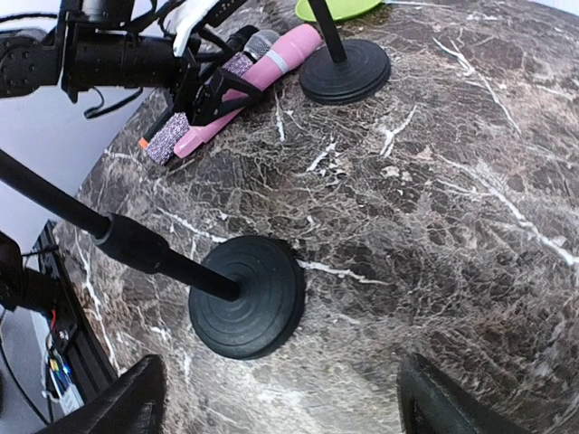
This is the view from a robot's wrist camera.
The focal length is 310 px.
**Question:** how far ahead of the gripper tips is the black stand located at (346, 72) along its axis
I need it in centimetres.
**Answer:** Around 27.9 cm forward.

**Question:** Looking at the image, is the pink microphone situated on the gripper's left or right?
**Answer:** Looks like right.

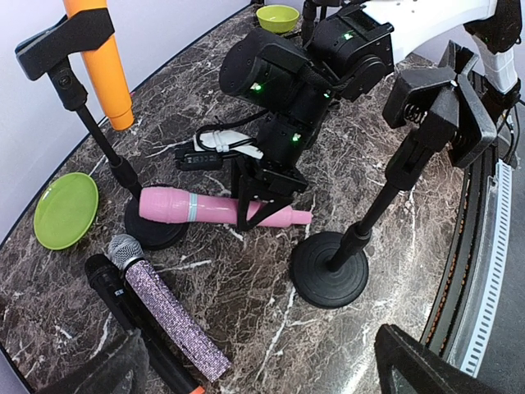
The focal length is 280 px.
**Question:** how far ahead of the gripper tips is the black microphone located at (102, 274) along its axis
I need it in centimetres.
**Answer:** Around 20.1 cm forward.

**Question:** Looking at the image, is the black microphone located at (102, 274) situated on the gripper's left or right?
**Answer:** Looks like left.

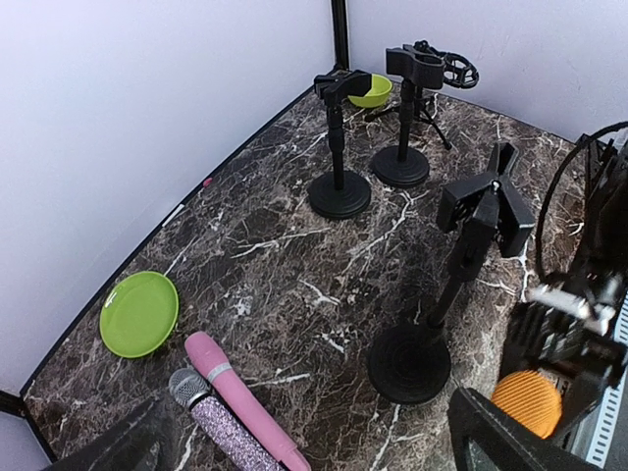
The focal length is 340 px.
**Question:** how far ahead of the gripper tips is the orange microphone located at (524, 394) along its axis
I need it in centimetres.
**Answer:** Around 4.6 cm forward.

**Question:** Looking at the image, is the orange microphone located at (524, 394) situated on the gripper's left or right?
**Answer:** Looks like right.

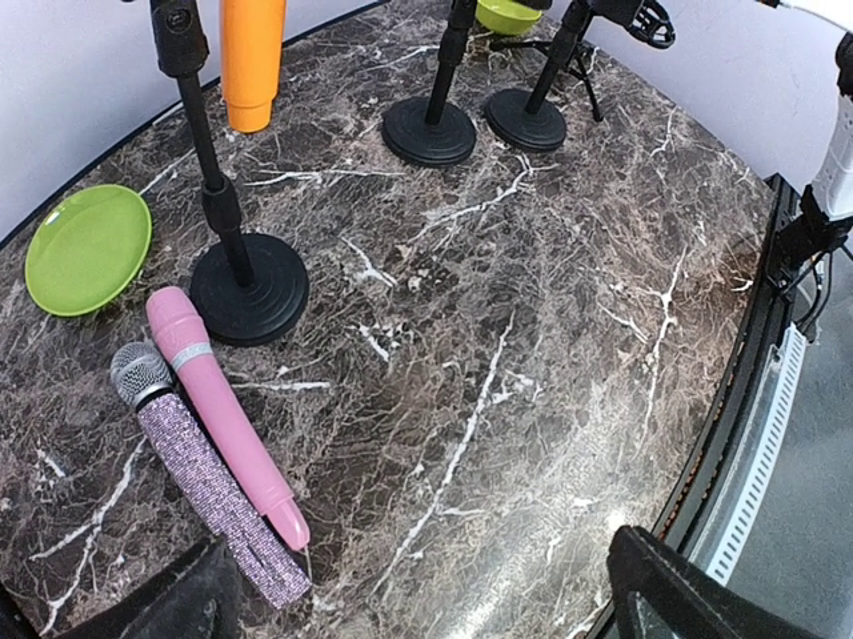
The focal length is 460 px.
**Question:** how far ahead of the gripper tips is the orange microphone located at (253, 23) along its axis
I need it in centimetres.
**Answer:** Around 14.6 cm forward.

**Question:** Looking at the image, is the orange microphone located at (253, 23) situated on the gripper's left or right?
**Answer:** Looks like left.

